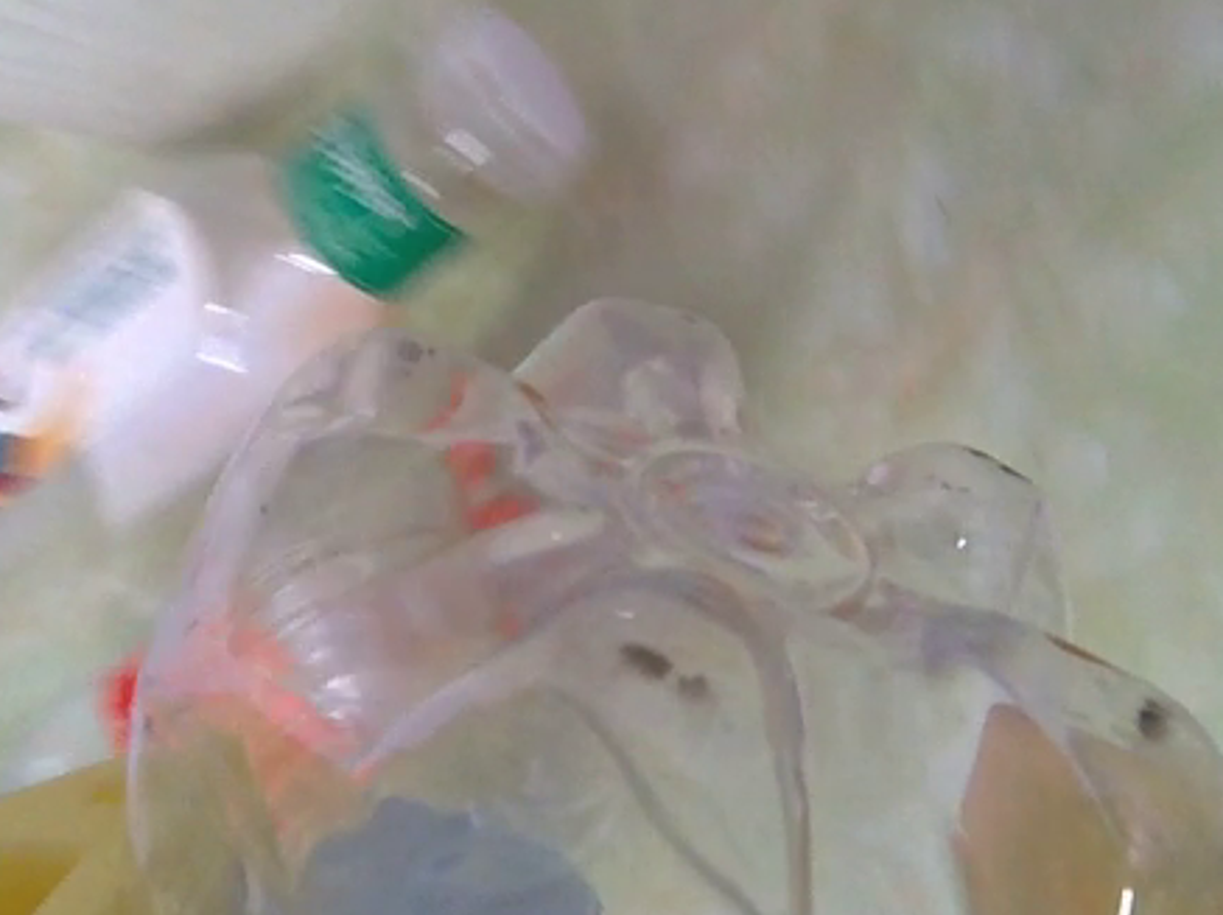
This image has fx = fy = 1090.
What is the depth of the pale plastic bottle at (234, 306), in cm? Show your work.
True span ≈ 5.3 cm
Opposite edges: (143, 192), (288, 373)
Apparent span = √((288 − 143)² + (373 − 192)²) = 232 px
Depth = focal length × true span ÷ apparent span = 1090 × 5.3 ÷ 232 = 24.9 cm
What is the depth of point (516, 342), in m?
0.268
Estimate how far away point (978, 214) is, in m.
0.218
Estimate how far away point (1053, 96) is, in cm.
21.2
